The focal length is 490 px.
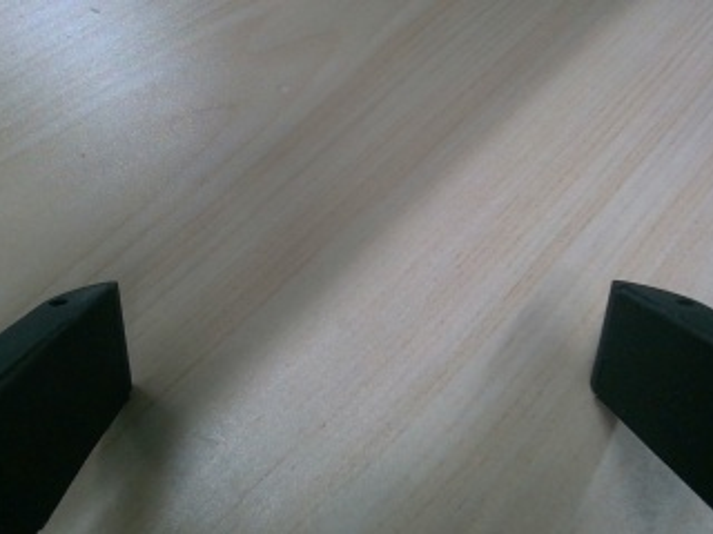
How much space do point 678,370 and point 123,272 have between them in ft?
0.464

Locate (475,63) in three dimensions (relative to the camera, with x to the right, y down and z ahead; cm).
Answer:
(4.9, -8.5, 20.5)

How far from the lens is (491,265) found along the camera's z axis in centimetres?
15.6

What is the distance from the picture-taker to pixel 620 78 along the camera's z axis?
0.207 metres

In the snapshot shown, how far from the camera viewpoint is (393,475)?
12.5 centimetres

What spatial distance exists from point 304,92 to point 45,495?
16.2 cm

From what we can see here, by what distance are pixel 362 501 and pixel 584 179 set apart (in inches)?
5.14

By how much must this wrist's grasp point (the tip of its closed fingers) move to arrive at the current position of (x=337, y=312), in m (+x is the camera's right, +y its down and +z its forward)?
(-0.005, 0.006, 0.031)

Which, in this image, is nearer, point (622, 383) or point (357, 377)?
point (622, 383)

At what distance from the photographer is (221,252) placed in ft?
0.501

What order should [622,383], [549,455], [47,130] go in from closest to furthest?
[622,383] → [549,455] → [47,130]

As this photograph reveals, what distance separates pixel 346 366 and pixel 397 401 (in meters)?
0.017

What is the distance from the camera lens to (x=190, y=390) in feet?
0.422

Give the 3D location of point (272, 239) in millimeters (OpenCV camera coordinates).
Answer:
(-28, -9, 157)

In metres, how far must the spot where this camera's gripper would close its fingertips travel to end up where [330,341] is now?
0.031

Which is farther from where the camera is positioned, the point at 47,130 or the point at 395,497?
the point at 47,130

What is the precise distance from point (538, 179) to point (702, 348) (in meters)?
0.107

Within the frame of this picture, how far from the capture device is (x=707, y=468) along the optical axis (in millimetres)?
82

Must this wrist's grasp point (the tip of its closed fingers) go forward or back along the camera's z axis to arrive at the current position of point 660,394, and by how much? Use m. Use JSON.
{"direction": "back", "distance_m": 0.025}

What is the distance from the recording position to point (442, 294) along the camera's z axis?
151mm

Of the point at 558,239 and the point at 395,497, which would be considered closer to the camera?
the point at 395,497

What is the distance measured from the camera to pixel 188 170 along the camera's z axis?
16.7 centimetres

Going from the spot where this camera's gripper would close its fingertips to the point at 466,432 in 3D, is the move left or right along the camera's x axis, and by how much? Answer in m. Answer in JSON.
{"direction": "right", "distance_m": 0.030}

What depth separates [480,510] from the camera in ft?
0.402

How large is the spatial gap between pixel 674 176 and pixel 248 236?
14.9 cm

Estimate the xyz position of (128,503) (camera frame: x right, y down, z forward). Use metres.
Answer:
(-0.049, 0.051, 0.098)

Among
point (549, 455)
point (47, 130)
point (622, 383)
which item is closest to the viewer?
point (622, 383)
